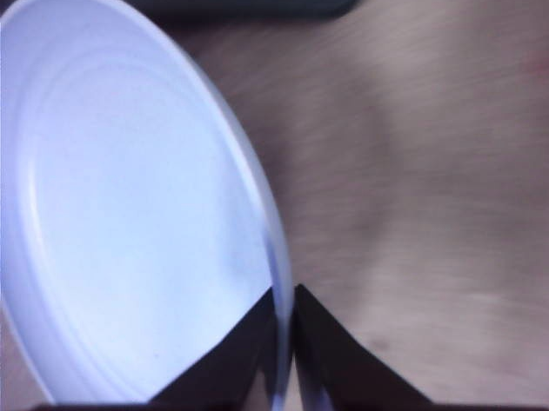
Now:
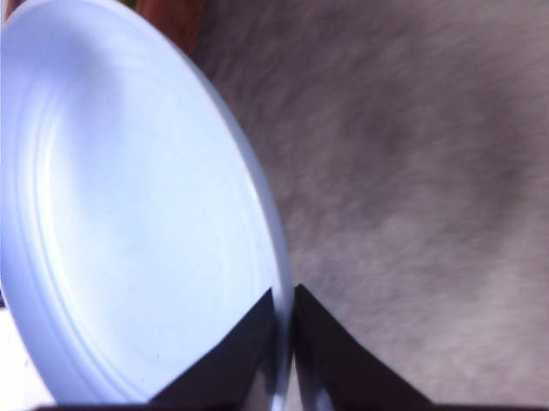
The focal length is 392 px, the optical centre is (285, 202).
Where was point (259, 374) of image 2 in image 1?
on the gripper
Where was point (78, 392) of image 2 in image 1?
out of view
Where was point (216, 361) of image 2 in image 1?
on the gripper
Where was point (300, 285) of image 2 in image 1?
on the gripper
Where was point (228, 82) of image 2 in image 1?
out of view
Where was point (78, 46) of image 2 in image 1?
out of view
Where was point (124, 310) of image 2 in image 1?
out of view
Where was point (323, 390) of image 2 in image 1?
on the gripper
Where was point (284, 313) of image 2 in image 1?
on the gripper
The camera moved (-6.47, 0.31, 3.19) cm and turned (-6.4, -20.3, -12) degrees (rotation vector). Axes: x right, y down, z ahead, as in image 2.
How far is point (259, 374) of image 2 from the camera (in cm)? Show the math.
Same point in image 1: it moves with the camera, so can't triangulate
Depth ≈ 7.7 cm
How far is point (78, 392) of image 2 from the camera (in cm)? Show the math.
Same point in image 1: out of view, so can't triangulate
Depth ≈ 19.7 cm
